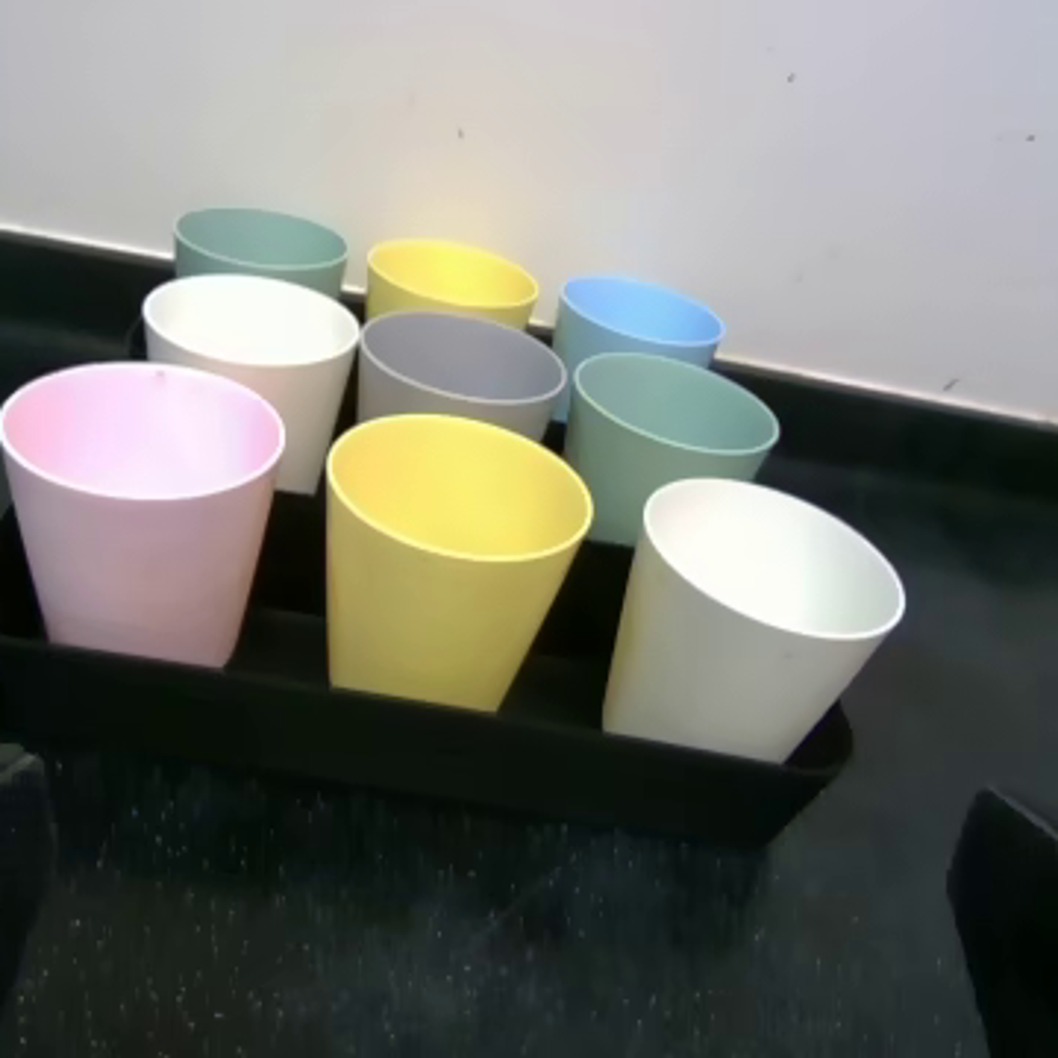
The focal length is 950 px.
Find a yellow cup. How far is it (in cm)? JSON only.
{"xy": [456, 501], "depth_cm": 31.2}
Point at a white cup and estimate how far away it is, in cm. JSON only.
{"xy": [777, 630], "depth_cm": 24.1}
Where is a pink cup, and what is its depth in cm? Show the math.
Pixel: (142, 442)
Edges: (108, 651), (151, 366)
Span in the image = sqrt((151 - 108)**2 + (651 - 366)**2) = 288 px
Real span ~ 8.8 cm
Distance from the camera = focal length * real span / span in the image = 950 * 8.8 / 288 = 29.0 cm
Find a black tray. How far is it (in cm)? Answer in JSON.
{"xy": [254, 715], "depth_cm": 26.7}
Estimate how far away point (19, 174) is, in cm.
45.9
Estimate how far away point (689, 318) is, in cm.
45.0
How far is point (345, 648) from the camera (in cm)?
28.8
